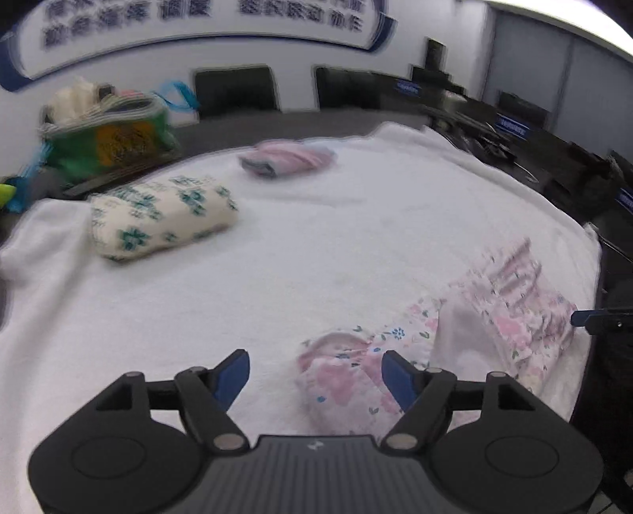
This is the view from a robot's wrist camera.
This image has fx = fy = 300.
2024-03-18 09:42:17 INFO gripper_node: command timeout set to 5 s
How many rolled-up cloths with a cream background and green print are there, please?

There is one rolled-up cloth like that.

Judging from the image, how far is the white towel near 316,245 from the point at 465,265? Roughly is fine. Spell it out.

nineteen centimetres

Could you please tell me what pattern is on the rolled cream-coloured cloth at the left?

A green leafy print

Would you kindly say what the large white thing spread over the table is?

It is a large white cloth.

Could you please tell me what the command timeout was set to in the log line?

5 s

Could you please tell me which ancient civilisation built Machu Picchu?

The Inca

